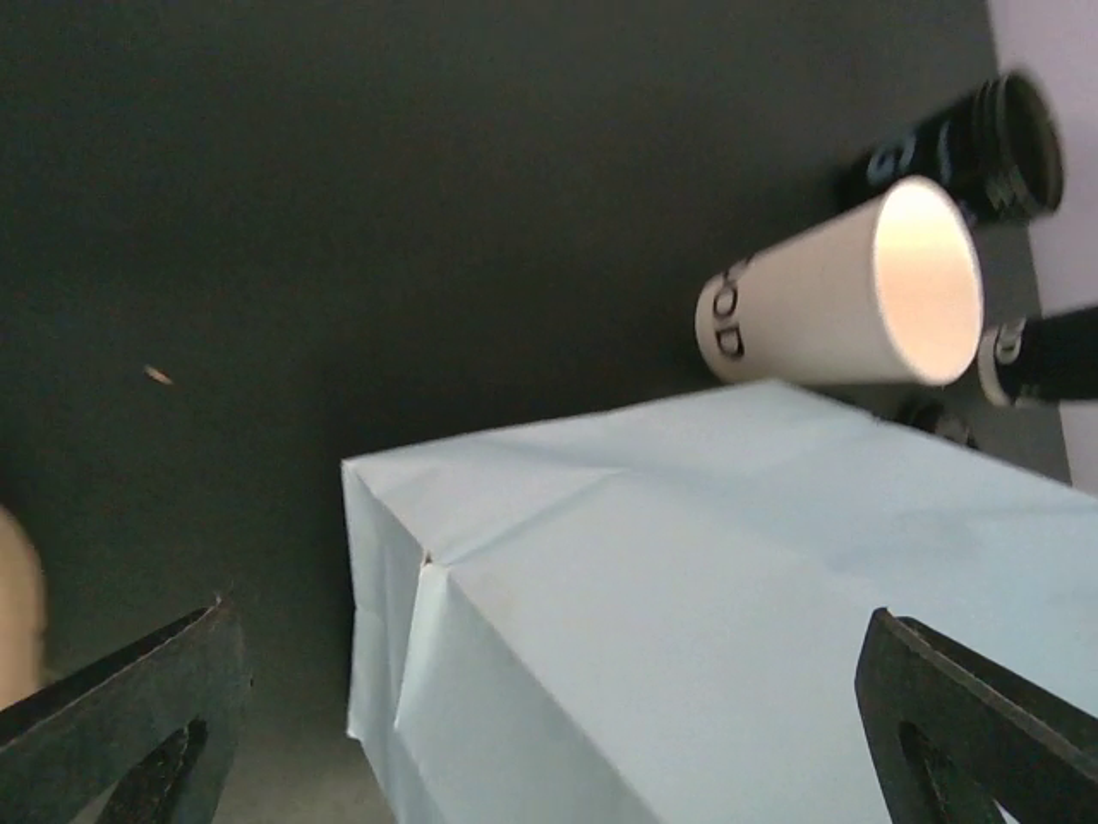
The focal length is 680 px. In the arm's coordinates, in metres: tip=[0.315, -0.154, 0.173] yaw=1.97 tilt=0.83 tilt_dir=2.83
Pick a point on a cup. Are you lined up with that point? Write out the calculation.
Cup: at (870, 299)
Spot straight below the gripper: (275, 569)
Gap right in the picture ≈ 0.193 m
Gap up in the picture ≈ 0.105 m
Picture right, in the arm's axes = (cos(yaw), sin(yaw)) = (cos(1.97), sin(1.97)) = (-0.389, 0.921)
Picture up, in the arm's axes = (-sin(yaw), cos(yaw)) = (-0.921, -0.389)
Move = gap right × picture right + gap up × picture up = 0.193 × (-0.389, 0.921) + 0.105 × (-0.921, -0.389) = (-0.172, 0.137) m
Target = tip + move = (0.315, -0.154) + (-0.172, 0.137) = (0.143, -0.017) m
Length of the move = √((-0.172)² + 0.137²) = 0.220 m
Lined up (within 0.02 m)? 0.220 ≥ 0.02, so no
